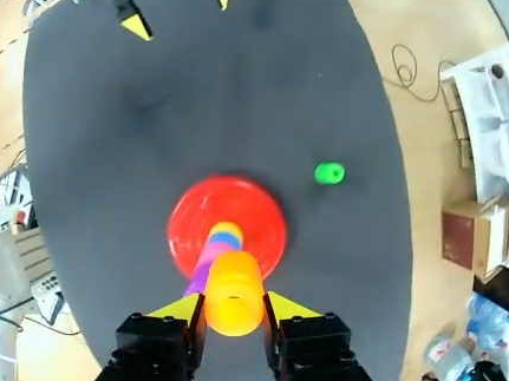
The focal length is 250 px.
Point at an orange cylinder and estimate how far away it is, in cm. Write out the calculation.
Position in the image: (234, 295)
Edge pixels: (204, 293), (263, 293)
Size in the image = 263 - 204 = 59 px
Real size ~ 2.6 cm
Depth = focal length * real size / size in the image = 250 * 2.6 / 59 = 11.0 cm
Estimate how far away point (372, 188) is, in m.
0.360
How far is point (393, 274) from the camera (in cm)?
37.8
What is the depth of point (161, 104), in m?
0.345
